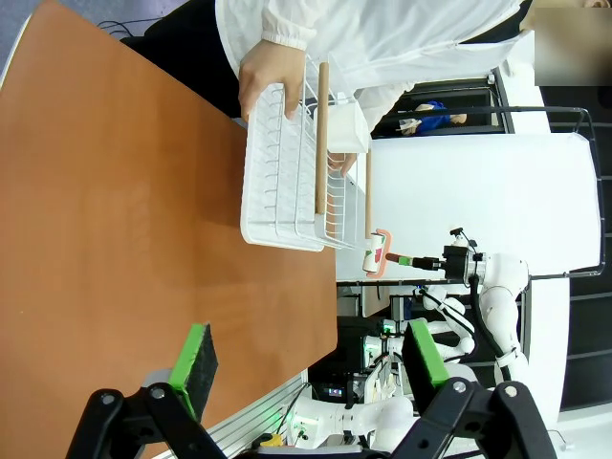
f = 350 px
Where in the image do you see the large reddish-brown matte table, and how far from the camera (in inches)? x=125, y=238, 16 inches
depth from camera for pixel x=59, y=179
No need to be exact. From the viewpoint of this photo, pixel x=59, y=179 is 13 inches away.
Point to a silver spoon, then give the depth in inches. I can't tell, because I don't see any silver spoon.
